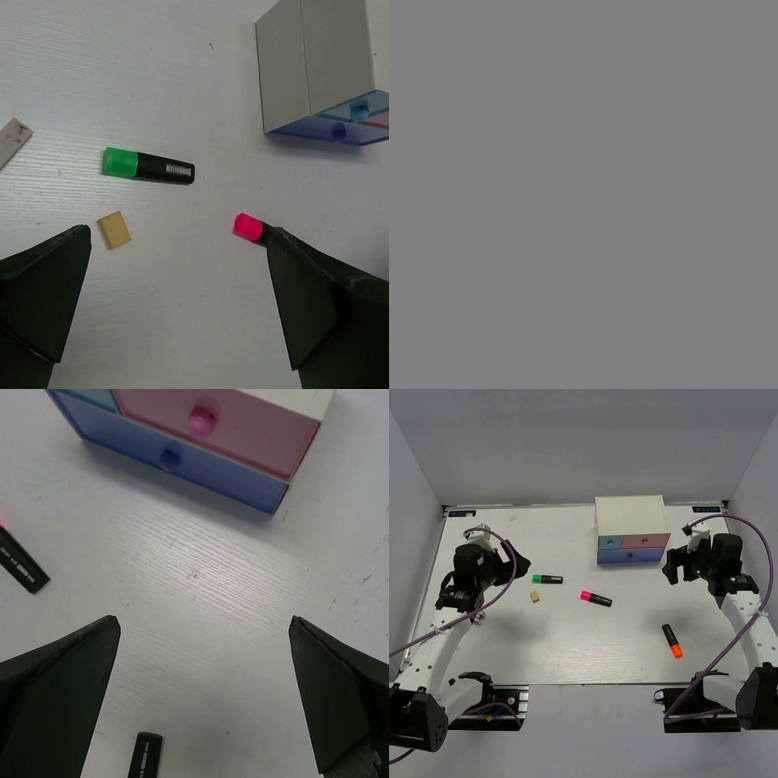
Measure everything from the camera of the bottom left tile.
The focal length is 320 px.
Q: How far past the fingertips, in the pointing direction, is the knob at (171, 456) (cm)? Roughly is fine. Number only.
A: 20
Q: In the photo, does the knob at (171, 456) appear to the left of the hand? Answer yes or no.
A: yes
